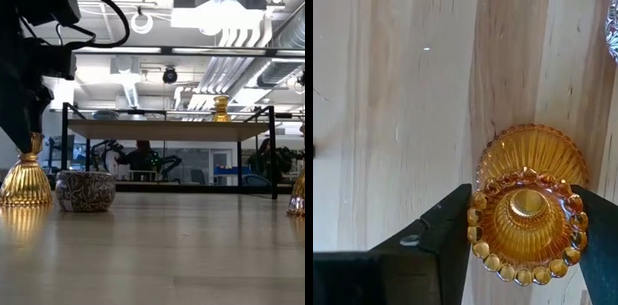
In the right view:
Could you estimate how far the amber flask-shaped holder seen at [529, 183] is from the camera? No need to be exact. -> About 0.09 meters
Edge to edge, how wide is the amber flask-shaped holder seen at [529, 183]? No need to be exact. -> About 0.04 meters
